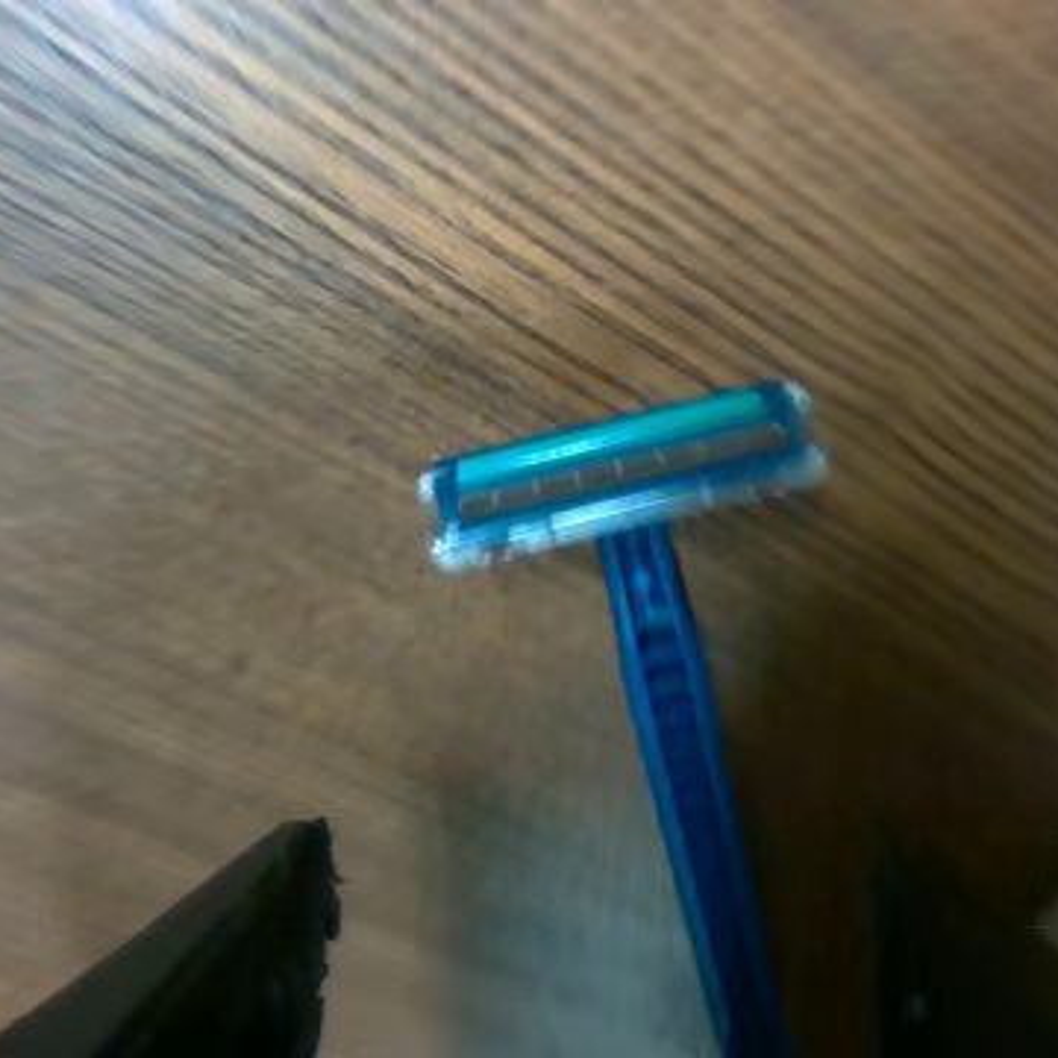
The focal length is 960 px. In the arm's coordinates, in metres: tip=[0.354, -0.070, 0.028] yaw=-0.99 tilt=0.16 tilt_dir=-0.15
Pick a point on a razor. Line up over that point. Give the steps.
Razor: at (592, 483)
Going straight down, the gripper lands at: (565, 667)
Gap right in the picture ≈ 0.002 m
Gap up in the picture ≈ 0.031 m
Picture right, in the arm's axes = (cos(yaw), sin(yaw)) = (cos(-0.99), sin(-0.99)) = (0.549, -0.836)
Picture up, in the arm's axes = (-sin(yaw), cos(yaw)) = (0.836, 0.549)
Move = gap right × picture right + gap up × picture up = 0.002 × (0.549, -0.836) + 0.031 × (0.836, 0.549) = (0.027, 0.015) m
Target = tip + move = (0.354, -0.070) + (0.027, 0.015) = (0.381, -0.055) m
Distance to move = √(0.027² + 0.015²) = 0.031 m
Lined up before the move (within 0.02 m)? 0.031 ≥ 0.02, so no
